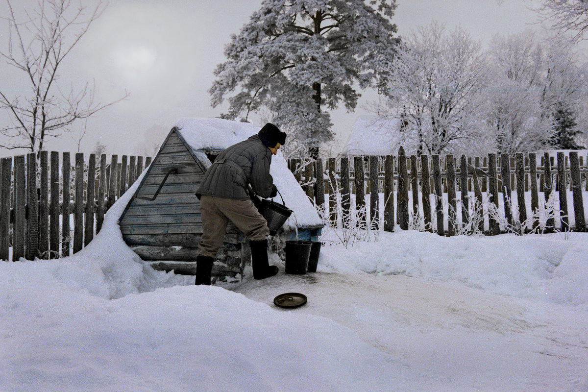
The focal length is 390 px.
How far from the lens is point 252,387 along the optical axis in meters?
1.78

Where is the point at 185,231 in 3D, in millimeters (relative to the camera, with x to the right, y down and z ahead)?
(-1334, 431, 4840)

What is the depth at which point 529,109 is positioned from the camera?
75.6ft

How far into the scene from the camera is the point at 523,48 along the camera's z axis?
27.2m

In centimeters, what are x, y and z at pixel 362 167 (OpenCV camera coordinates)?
(140, -58, 807)

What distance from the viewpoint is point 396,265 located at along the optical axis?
201 inches

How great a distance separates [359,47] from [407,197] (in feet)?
37.6

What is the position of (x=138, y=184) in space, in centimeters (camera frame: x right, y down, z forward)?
(-208, -15, 527)

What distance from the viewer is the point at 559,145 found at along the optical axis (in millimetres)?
26375

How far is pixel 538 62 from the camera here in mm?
26750

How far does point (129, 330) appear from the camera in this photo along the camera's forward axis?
210 cm

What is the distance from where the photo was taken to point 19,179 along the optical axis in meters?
4.82

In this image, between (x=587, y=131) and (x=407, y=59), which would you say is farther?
(x=587, y=131)

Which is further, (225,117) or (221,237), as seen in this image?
(225,117)

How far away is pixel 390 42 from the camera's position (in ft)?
58.8

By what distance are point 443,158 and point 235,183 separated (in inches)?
504

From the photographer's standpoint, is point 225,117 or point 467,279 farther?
point 225,117

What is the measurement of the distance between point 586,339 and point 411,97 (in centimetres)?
1423

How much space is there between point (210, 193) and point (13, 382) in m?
2.63

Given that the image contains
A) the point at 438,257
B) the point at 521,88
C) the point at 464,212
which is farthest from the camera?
the point at 521,88

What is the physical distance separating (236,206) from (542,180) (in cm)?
1884

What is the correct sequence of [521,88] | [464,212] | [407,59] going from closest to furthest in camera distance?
[464,212] < [407,59] < [521,88]

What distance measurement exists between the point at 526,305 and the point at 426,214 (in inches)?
172
